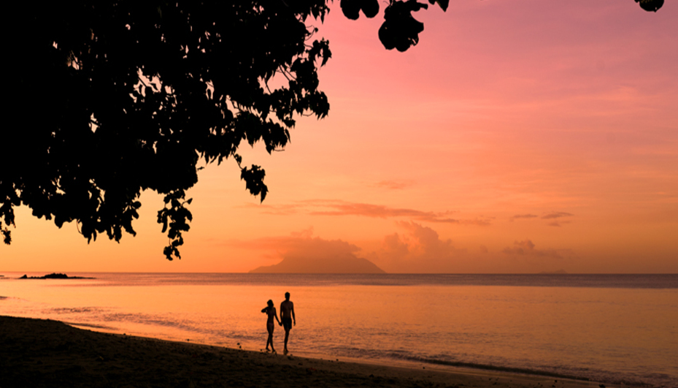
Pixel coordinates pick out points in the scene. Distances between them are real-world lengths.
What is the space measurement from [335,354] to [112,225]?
17.8 meters

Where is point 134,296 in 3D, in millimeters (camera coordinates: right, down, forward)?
(-27244, 13682, 72476)

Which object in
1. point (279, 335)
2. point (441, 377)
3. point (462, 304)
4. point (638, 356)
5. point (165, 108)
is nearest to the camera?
point (165, 108)

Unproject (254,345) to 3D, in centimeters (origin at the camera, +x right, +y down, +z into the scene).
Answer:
(-388, 697, 2479)

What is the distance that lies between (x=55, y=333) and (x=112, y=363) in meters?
8.52

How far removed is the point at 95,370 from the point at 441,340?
69.2ft

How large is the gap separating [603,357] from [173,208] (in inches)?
889

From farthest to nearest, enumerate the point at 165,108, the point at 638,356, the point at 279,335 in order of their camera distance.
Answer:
the point at 279,335, the point at 638,356, the point at 165,108

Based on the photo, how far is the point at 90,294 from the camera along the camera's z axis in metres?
79.0

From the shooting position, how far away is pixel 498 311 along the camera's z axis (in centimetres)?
5031

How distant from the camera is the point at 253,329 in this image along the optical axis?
108 feet

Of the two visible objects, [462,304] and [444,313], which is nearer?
[444,313]

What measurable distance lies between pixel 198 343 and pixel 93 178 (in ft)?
59.9

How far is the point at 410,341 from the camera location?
2863 cm

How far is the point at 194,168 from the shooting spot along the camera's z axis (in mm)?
6494

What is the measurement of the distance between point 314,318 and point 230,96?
3566cm

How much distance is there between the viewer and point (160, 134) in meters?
6.46

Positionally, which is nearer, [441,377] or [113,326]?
[441,377]

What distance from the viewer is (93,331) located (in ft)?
81.8

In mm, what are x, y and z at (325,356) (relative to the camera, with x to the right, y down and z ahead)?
(-544, 6691, 22266)

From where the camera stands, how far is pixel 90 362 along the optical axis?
1277 cm

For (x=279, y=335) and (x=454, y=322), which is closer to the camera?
(x=279, y=335)

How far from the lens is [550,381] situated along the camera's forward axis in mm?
17171
